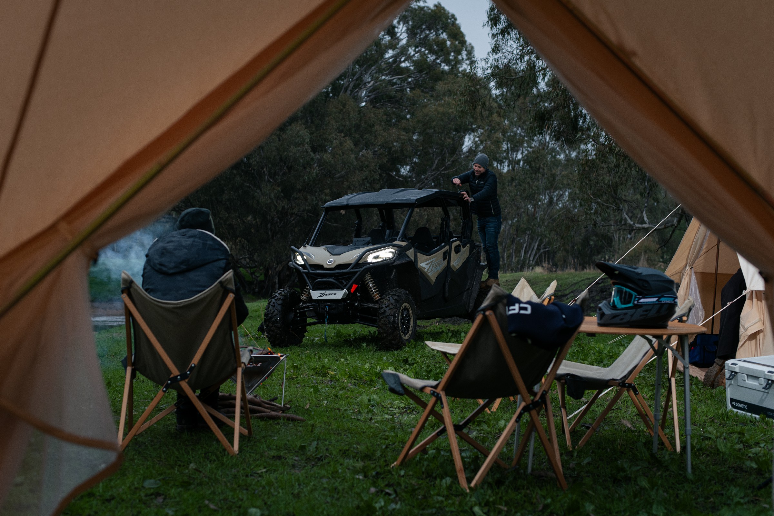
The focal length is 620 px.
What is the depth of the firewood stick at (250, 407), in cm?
460.2
